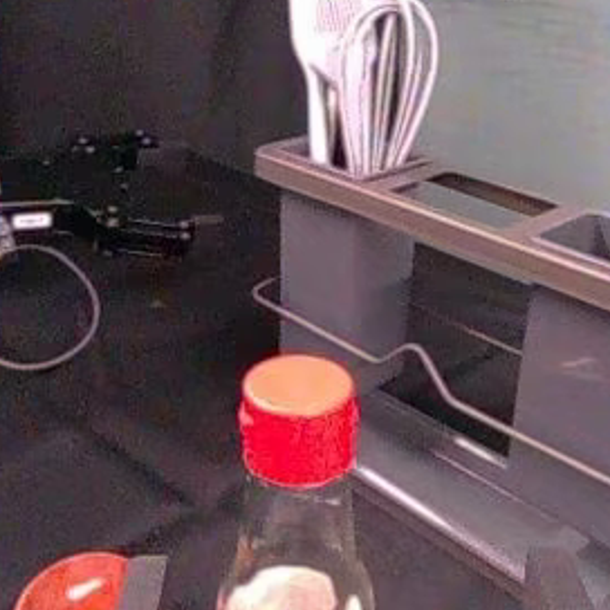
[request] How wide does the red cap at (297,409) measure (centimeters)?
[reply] 3.0
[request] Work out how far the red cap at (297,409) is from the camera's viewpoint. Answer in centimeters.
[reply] 21.9
